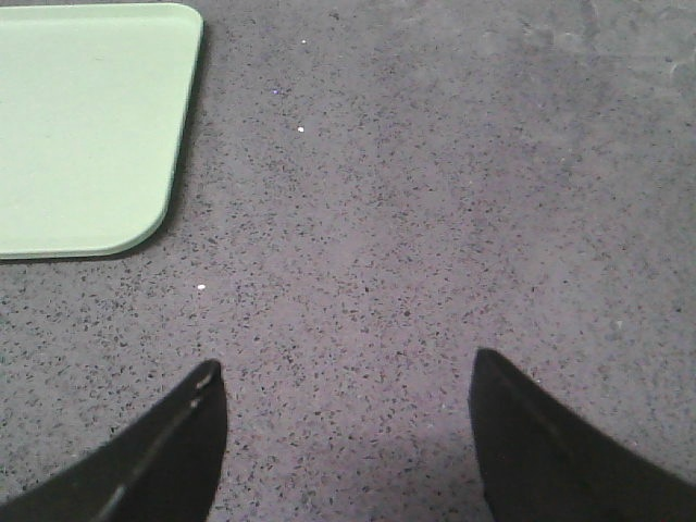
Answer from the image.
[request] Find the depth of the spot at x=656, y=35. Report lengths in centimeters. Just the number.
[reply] 45.2
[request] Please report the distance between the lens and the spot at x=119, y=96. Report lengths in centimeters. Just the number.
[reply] 40.5
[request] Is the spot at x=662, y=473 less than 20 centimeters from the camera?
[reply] Yep.
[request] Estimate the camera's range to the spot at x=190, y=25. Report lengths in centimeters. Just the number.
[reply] 45.7
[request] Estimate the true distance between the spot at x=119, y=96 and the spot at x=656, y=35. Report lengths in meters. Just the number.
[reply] 0.437
